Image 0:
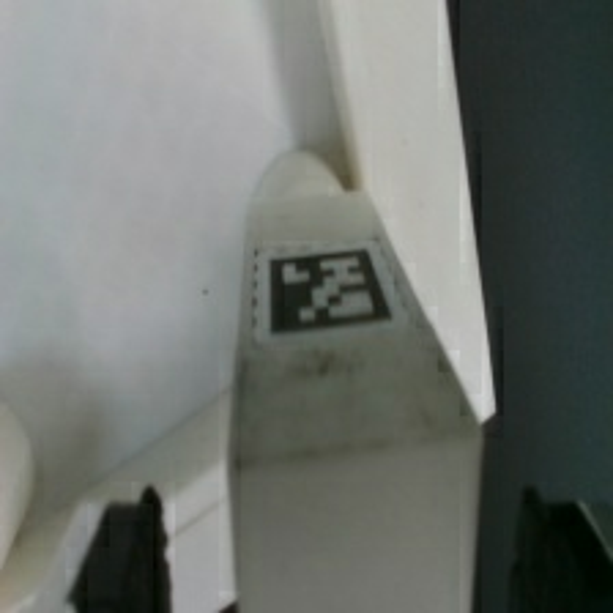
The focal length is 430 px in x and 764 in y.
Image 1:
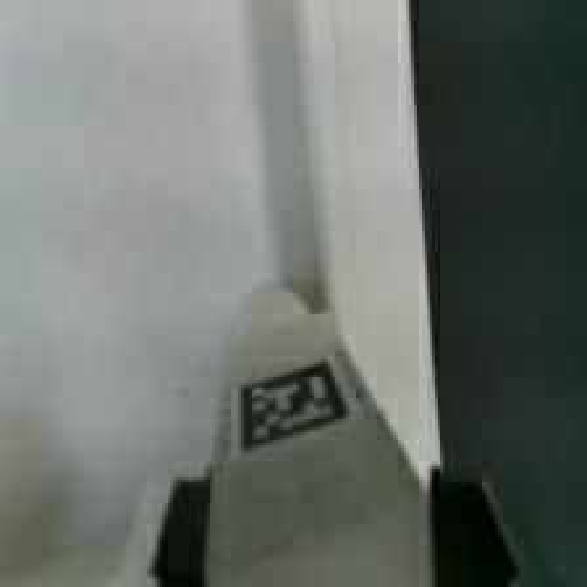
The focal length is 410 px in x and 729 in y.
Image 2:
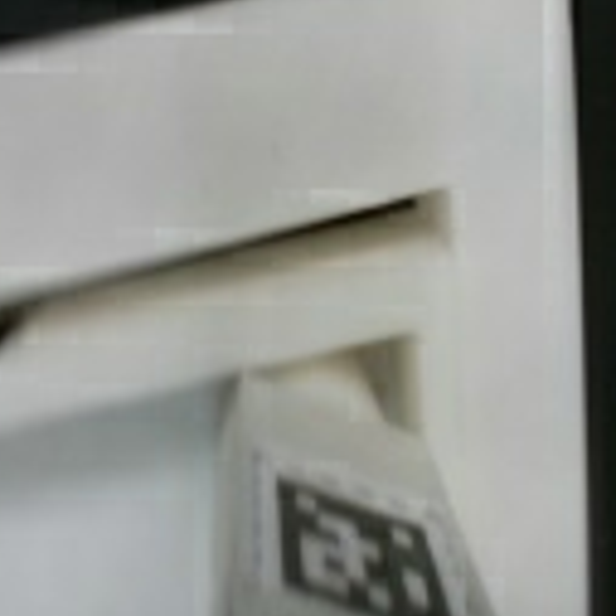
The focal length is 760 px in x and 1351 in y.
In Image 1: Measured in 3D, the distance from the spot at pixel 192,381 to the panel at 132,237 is 34 millimeters.
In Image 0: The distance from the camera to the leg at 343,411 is 59 millimeters.
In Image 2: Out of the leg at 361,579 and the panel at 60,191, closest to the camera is the leg.
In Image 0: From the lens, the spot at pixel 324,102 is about 135 millimeters away.
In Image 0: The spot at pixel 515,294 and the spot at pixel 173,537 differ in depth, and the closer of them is the spot at pixel 173,537.
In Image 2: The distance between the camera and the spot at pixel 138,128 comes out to 114 millimeters.
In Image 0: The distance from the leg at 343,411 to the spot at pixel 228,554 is 91 millimeters.
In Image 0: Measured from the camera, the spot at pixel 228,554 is 137 millimeters away.
